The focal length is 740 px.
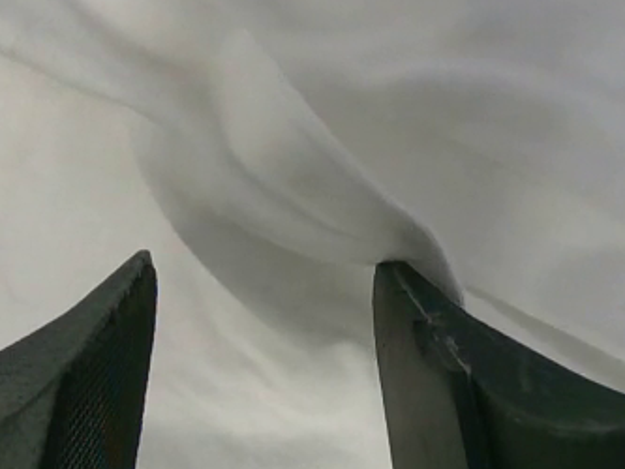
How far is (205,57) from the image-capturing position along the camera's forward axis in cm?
15.4

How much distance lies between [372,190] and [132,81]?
0.189 feet

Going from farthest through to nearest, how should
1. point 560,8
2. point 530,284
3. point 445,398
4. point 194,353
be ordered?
point 194,353, point 530,284, point 560,8, point 445,398

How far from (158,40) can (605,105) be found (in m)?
0.091

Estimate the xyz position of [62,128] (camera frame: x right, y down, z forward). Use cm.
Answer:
(-6.0, -2.5, 17.2)

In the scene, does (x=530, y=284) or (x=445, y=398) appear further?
(x=530, y=284)

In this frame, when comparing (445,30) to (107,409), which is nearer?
(107,409)

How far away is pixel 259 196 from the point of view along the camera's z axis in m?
0.160

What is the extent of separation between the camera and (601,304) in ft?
0.502

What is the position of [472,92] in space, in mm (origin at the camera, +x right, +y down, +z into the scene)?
(31, -28, 143)

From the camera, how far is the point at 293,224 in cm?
16.1

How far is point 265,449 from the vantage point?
0.628 ft

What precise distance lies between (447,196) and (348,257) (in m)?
0.025

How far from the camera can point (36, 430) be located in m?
0.073

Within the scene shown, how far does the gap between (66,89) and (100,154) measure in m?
0.017

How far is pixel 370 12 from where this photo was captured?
0.468 feet

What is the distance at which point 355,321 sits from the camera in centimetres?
16.9

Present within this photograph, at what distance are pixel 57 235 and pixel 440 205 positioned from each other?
9.6 centimetres

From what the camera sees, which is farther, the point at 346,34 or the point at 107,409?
the point at 346,34

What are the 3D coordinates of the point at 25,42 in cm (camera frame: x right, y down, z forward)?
(-6.4, -4.3, 15.8)

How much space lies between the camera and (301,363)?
0.584ft

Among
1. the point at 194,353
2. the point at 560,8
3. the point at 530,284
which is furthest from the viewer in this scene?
the point at 194,353
